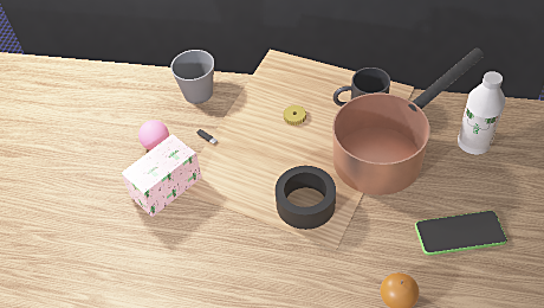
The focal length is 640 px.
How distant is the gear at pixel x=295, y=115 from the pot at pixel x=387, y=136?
about 0.6 feet
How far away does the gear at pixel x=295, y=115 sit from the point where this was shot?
about 4.3 feet
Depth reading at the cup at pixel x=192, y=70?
about 4.6 feet
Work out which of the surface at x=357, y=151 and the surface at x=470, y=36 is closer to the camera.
the surface at x=357, y=151
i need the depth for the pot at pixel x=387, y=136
about 4.2 feet
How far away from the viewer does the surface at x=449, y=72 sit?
about 4.0 feet
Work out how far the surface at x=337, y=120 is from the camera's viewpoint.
about 4.0 feet
